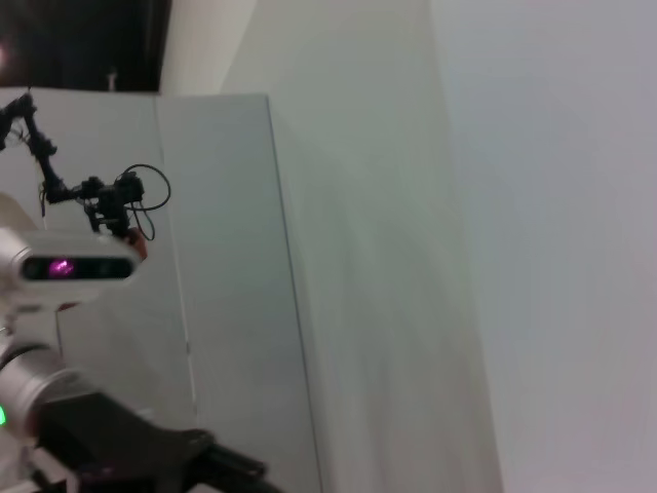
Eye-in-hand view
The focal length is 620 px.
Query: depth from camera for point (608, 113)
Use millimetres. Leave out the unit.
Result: 479
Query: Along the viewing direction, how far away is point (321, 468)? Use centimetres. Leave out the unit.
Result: 124
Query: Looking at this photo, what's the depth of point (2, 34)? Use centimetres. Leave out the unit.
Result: 317
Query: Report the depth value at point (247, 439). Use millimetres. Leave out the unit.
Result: 1194
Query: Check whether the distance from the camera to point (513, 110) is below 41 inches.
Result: Yes
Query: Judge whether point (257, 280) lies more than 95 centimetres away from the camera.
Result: Yes
